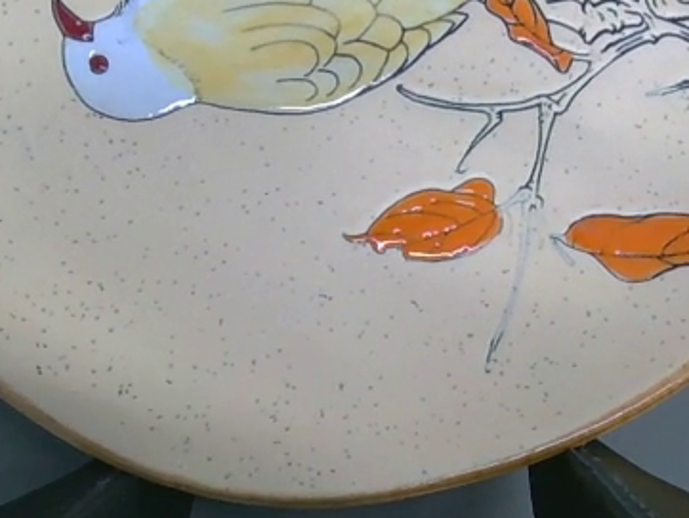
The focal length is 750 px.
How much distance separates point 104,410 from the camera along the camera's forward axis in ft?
0.37

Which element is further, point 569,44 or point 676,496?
point 569,44

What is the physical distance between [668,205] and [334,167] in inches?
2.29

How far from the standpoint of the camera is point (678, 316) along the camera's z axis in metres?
0.12

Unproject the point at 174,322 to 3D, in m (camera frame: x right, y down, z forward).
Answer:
(-0.027, 0.010, 0.120)

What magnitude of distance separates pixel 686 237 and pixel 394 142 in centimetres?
5.3

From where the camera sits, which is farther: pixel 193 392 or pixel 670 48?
pixel 670 48

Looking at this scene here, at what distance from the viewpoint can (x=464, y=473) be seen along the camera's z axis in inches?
4.45

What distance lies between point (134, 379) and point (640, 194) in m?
0.09

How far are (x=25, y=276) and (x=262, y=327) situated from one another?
0.04 m

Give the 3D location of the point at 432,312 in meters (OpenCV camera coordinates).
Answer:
(0.015, 0.009, 0.123)

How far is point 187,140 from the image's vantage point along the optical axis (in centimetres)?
13.5

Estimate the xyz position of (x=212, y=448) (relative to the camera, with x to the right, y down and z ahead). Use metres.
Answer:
(-0.020, 0.029, 0.111)

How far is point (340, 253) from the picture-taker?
12.7 centimetres

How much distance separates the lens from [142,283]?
122 mm

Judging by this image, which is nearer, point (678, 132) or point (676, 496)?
point (676, 496)

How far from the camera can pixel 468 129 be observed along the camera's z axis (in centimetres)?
13.7

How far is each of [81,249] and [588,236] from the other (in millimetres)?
85

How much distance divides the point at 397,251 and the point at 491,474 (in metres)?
0.04

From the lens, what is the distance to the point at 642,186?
0.428ft

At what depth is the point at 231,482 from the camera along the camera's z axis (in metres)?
0.11
